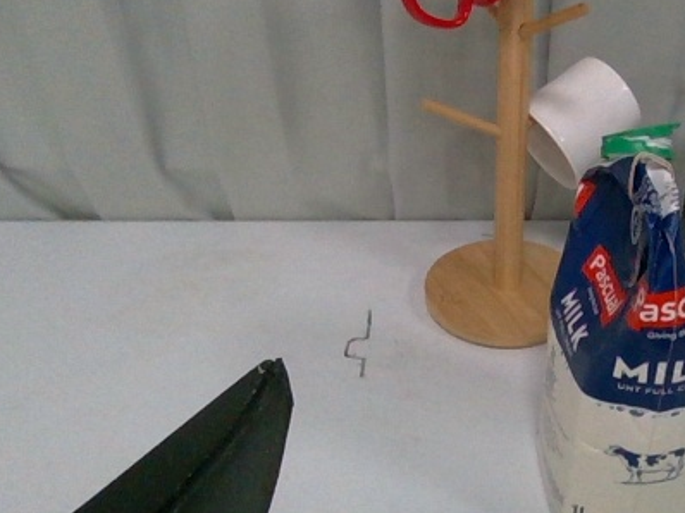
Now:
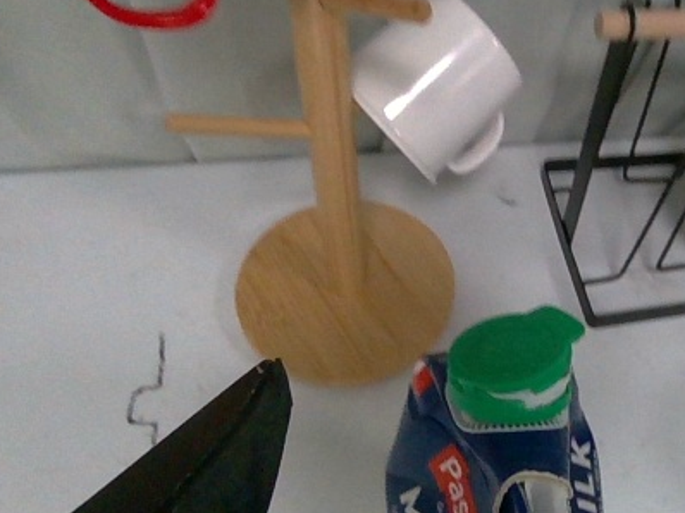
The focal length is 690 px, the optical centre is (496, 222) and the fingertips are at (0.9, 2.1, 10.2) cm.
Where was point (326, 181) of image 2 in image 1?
[504, 173]
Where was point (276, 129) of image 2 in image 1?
[480, 125]
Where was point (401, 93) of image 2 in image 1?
[561, 113]
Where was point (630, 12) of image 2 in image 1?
out of view
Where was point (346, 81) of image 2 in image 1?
[527, 97]
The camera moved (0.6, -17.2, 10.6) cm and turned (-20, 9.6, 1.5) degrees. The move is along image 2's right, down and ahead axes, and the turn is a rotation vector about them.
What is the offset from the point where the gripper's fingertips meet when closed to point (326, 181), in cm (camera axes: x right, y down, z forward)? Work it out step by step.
Match in image 1: (504, 173)
Lens distortion: small
Corrected for the turn = (504, 173) rotated by (20, -9.6, -1.5) degrees = (377, -88)
Parallax in y = -88 - 181 = -269 px
Pixels from centre = -88 - 222 = -310 px
Depth = (focal length * move down - pixels from centre * move ahead) / parallax = (690 * (-17.2) - (-310) * 10.6) / (-269) = (-11868 - (-3286)) / (-269) = -8582 / (-269) = 31.9 cm
Right of the camera = (x - centre x) * depth / focal length = (326 - 496) * 31.9 / 690 = -7.9 cm
Down from the camera = (y - centre y) * depth / focal length = (181 - 222) * 31.9 / 690 = -1.9 cm
Offset = (right, down, depth) - fingertips = (-7.9, -1.9, 31.9) - (0.9, 2.1, 10.2) = (-8.8, -4.0, 21.7) cm
Between the fingers? no
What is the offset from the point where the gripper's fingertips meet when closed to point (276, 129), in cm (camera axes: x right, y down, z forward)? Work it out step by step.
Match in image 1: (480, 125)
Lens distortion: small
Corrected for the turn = (480, 125) rotated by (20, -9.6, -1.5) degrees = (346, -148)
Parallax in y = -148 - 129 = -277 px
Pixels from centre = -148 - 222 = -370 px
Depth = (focal length * move down - pixels from centre * move ahead) / parallax = (690 * (-17.2) - (-370) * 10.6) / (-277) = (-11868 - (-3922)) / (-277) = -7946 / (-277) = 28.7 cm
Right of the camera = (x - centre x) * depth / focal length = (276 - 496) * 28.7 / 690 = -9.2 cm
Down from the camera = (y - centre y) * depth / focal length = (129 - 222) * 28.7 / 690 = -3.9 cm
Offset = (right, down, depth) - fingertips = (-9.2, -3.9, 28.7) - (0.9, 2.1, 10.2) = (-10.1, -6.0, 18.5) cm
Between the fingers? no
